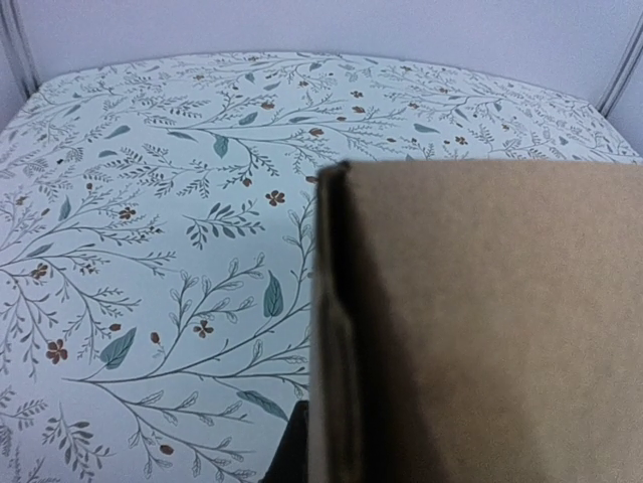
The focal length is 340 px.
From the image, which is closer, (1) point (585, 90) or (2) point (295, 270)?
(2) point (295, 270)

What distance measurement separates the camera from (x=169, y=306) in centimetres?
21.2

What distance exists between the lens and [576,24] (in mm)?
443

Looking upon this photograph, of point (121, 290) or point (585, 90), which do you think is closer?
point (121, 290)

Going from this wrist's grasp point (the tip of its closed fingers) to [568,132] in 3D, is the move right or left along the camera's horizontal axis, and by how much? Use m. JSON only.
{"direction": "right", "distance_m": 0.412}

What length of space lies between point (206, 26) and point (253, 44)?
80 mm

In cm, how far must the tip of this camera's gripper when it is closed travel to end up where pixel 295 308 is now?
13.0

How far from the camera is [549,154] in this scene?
1.271ft

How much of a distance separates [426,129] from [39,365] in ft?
1.421

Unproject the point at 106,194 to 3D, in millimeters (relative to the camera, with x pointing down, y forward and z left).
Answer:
(-38, 268, 190)

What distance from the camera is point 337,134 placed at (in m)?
0.347

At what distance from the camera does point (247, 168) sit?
0.988 ft

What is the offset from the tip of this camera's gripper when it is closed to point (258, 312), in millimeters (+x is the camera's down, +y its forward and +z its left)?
(-3, 124, 39)

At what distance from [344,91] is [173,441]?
0.410 m

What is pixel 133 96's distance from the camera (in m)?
0.375

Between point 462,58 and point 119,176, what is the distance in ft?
1.850

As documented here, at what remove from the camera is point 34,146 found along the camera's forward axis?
30.5cm

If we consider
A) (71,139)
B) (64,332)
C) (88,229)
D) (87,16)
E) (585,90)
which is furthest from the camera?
(585,90)

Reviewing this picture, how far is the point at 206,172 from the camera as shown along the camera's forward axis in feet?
0.963

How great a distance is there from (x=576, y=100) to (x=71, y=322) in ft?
2.957

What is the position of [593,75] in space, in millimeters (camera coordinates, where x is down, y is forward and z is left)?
(-355, 532, -609)

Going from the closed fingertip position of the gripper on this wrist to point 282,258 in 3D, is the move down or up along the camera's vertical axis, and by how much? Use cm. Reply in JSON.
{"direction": "up", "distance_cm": 3.7}

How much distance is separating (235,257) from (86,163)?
0.205 m

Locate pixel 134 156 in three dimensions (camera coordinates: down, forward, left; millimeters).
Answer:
(-79, 301, 183)

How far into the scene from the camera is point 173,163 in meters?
0.299

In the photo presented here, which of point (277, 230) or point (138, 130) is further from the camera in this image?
point (138, 130)

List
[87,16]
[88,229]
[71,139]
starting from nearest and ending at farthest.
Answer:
[88,229] < [71,139] < [87,16]
